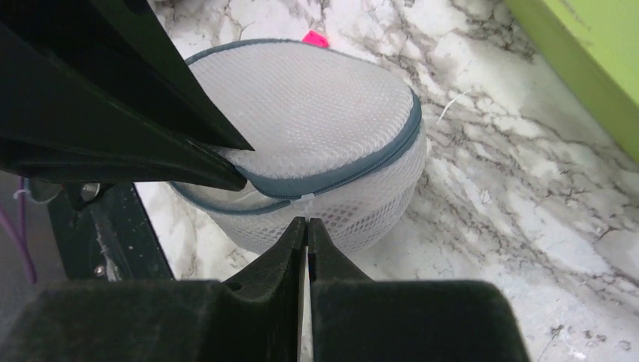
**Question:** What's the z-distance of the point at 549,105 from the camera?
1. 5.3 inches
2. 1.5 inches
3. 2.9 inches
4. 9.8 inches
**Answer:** 4.

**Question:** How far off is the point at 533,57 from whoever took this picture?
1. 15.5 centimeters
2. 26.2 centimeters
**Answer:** 2.

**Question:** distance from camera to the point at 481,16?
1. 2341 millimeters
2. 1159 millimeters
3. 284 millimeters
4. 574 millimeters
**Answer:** 3.

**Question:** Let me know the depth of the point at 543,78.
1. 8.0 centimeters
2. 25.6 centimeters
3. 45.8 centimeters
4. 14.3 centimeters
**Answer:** 2.

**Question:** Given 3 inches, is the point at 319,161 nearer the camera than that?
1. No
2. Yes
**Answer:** 1.

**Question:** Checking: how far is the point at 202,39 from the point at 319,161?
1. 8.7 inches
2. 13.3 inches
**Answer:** 2.

